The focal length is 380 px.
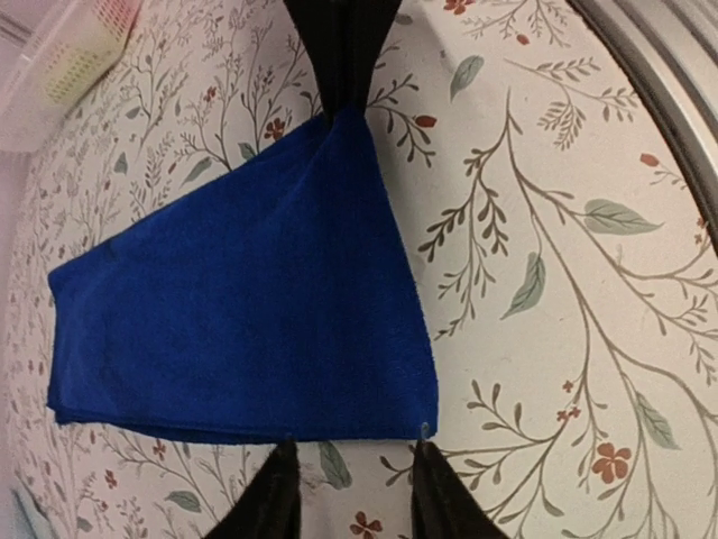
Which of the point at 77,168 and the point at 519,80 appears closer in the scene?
the point at 519,80

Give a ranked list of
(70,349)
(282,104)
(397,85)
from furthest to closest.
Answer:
(70,349) → (282,104) → (397,85)

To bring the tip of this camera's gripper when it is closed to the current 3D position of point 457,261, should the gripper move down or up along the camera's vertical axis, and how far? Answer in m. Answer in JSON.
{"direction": "up", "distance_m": 0.053}

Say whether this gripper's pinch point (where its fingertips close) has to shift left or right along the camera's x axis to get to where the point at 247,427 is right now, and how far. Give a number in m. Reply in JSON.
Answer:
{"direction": "left", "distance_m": 0.054}

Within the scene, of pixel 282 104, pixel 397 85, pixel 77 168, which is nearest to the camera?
pixel 397 85

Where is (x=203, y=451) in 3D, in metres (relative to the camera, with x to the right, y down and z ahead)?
(-0.084, 0.104, 0.184)

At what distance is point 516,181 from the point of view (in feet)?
0.484

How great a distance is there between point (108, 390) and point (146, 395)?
47 mm

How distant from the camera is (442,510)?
0.068 metres

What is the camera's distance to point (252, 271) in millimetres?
186

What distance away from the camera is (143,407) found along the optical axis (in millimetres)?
201

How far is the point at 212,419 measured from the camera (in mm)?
180

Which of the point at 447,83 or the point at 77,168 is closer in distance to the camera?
the point at 447,83

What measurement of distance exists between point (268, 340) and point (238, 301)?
0.091 ft

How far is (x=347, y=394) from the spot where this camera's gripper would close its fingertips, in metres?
0.061

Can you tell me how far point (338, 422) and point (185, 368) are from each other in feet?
0.309

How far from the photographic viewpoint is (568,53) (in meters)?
0.148

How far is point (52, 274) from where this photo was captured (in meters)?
0.298

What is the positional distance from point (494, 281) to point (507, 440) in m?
0.062

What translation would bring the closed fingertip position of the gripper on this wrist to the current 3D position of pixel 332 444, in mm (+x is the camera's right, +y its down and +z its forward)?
(-10, 27, 62)

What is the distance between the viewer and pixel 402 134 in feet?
0.577

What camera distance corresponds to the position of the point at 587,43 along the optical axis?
14.4 cm

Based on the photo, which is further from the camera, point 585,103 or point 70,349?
point 70,349

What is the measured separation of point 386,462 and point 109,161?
1.145 ft

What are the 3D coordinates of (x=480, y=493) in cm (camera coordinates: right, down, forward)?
(4.8, 8.9, 12.5)

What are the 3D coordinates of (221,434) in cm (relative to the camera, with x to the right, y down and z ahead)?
(-7.1, 9.0, 18.0)

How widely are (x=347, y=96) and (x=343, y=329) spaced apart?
3.79 inches
